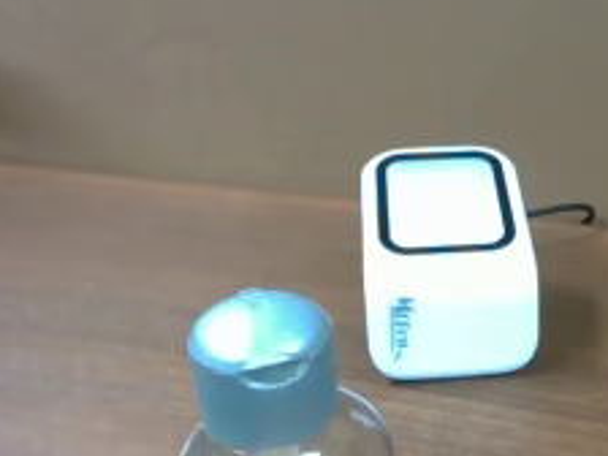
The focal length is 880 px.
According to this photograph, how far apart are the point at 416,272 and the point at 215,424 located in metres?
0.258

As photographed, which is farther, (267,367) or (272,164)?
(272,164)

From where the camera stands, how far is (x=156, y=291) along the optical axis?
58.6 centimetres

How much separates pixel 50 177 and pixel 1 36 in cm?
11.9

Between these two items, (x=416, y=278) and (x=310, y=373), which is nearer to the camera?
(x=310, y=373)

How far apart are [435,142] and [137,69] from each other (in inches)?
9.86

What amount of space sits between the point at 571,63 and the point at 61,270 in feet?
1.204

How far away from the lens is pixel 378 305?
450mm

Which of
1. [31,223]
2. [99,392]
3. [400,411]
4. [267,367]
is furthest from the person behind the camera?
[31,223]

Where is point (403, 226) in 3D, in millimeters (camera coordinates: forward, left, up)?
(472, -54, 1)

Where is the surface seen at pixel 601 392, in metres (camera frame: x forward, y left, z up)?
(0.432, -0.152, -0.085)

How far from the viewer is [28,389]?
498mm

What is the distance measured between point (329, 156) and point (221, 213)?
9.2 centimetres

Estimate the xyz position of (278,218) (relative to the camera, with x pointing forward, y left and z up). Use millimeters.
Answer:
(681, 16, 7)

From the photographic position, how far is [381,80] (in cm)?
65.1

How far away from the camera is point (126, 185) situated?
768mm

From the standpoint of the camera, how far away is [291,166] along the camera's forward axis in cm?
71.8

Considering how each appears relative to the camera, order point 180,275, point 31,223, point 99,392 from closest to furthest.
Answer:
point 99,392, point 180,275, point 31,223

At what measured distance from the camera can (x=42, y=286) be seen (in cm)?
61.1

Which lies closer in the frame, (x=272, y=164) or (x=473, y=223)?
(x=473, y=223)

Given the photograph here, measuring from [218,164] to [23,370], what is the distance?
27.7cm

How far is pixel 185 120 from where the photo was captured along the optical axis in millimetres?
745

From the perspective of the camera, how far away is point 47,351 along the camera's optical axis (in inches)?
20.96
